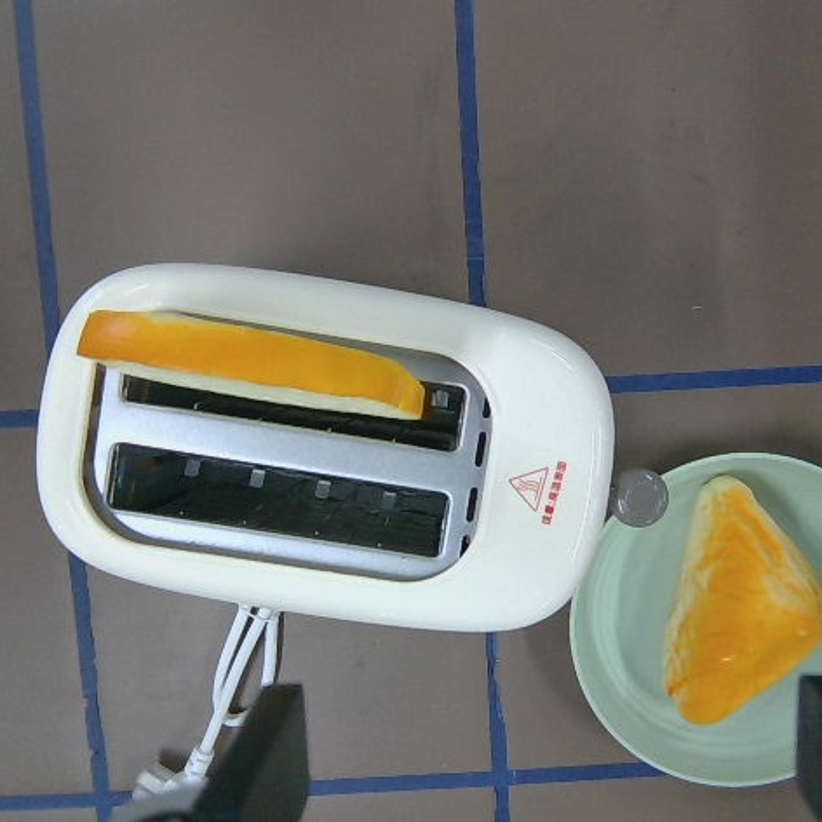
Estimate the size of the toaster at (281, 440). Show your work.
Actual span ≈ 21.9 cm
Edge pixels: (43, 401), (606, 495)
Apparent span = √((606 − 43)² + (495 − 401)²) = 571 px
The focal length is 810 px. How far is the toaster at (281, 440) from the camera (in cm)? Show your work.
Distance = focal length × actual span / apparent span = 810 × 21.9 / 571 = 31.1 cm
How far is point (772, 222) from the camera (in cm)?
46.4
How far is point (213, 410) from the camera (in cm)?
32.0
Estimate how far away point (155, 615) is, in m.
0.48
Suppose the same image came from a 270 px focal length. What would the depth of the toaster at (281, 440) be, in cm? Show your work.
Distance = focal length × actual span / apparent span = 270 × 21.9 / 571 = 10.4 cm
